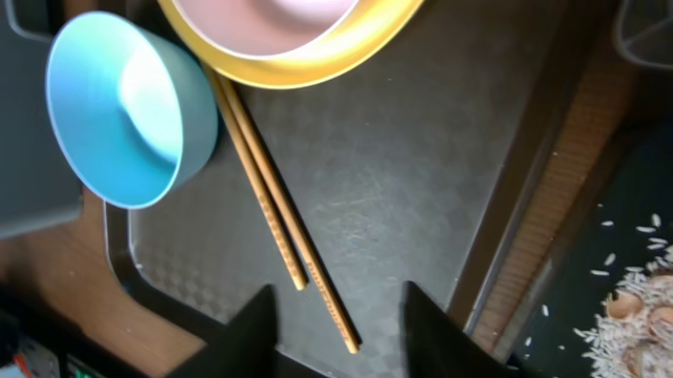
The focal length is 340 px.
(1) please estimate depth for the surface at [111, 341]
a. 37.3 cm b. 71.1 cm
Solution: a
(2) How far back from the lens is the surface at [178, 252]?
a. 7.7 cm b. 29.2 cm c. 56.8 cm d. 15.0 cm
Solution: b
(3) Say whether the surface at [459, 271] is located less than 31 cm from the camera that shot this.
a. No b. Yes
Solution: b
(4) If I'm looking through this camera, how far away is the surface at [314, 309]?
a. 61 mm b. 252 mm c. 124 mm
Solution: b
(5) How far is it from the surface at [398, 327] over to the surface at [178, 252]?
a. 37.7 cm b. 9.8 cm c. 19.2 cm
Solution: c
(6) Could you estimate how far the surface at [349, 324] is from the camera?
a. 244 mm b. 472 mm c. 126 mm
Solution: a
